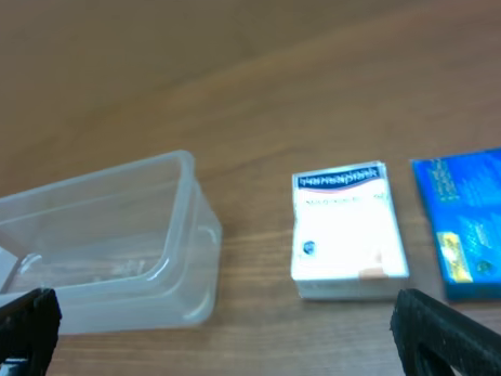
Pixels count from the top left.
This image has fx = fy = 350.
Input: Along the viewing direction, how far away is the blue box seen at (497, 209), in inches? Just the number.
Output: 9.5
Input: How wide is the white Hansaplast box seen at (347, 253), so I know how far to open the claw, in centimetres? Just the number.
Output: 7.7
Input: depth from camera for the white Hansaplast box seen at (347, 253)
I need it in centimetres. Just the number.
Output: 25.8
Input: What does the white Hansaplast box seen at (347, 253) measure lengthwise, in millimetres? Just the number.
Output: 112
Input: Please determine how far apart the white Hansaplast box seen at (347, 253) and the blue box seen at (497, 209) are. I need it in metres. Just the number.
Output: 0.105
